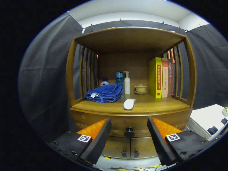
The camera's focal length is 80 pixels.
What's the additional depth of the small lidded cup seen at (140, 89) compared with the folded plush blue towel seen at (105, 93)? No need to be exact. 120 mm
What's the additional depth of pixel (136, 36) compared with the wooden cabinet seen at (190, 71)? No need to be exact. 82 mm
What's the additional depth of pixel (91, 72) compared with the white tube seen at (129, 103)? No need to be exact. 260 mm
